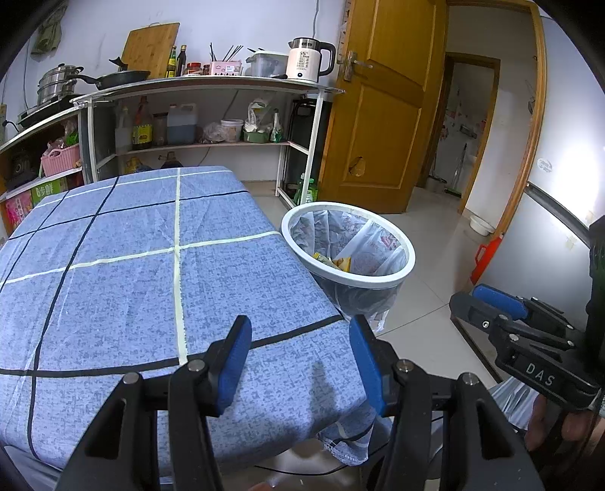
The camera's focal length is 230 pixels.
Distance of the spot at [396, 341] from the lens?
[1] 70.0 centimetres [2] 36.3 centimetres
1
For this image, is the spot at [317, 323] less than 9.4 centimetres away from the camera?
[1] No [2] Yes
1
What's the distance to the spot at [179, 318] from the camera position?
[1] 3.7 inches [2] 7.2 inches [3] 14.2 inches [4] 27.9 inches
2
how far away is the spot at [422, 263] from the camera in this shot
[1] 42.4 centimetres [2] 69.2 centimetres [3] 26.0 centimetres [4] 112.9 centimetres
4
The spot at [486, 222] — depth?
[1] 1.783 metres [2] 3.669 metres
1
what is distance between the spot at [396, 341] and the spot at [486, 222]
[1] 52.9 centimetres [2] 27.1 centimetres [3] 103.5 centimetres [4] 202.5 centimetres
4
